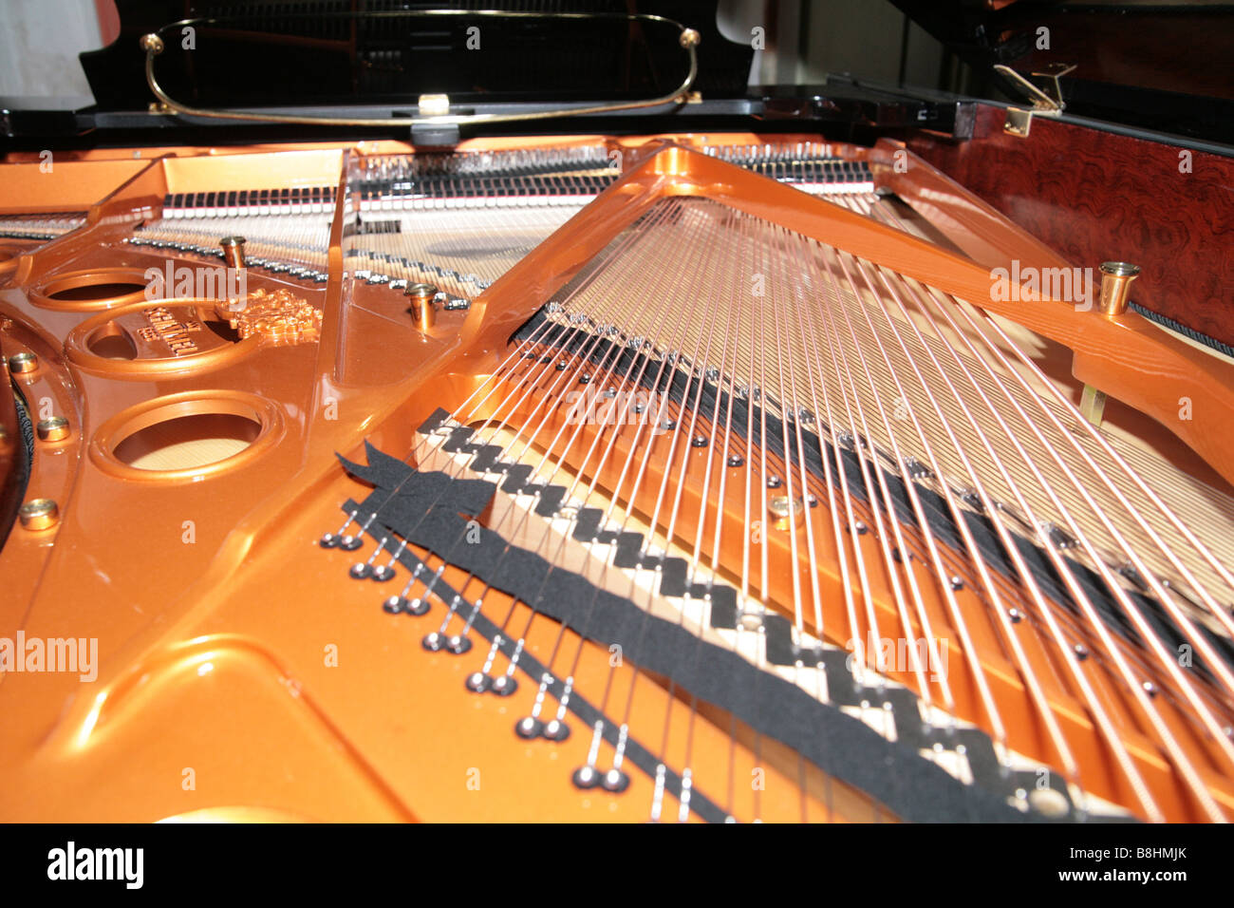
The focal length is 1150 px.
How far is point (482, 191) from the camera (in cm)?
126.1
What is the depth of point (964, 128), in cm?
113.2
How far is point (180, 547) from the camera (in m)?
0.64
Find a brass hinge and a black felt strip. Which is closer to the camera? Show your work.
Brass hinge: pixel (1036, 97), depth ~ 106.0 cm
Black felt strip: pixel (702, 671), depth ~ 55.5 cm
Depths: 55.5 < 106.0
Closer: black felt strip
